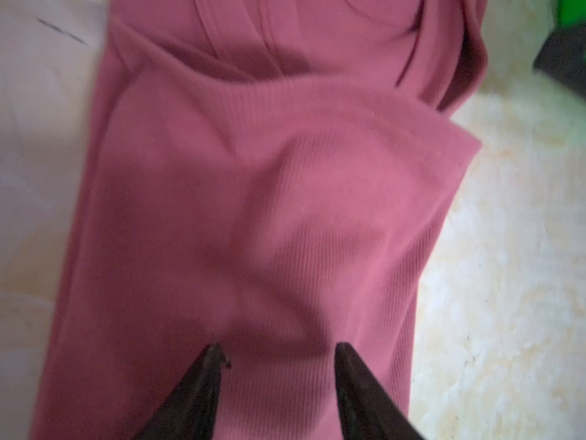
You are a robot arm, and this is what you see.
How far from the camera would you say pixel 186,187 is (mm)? 95
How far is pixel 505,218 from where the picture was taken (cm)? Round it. 23
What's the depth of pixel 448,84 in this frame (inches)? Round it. 6
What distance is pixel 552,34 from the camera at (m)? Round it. 0.12
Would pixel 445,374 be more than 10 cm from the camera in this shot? yes
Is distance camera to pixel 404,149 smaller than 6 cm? no
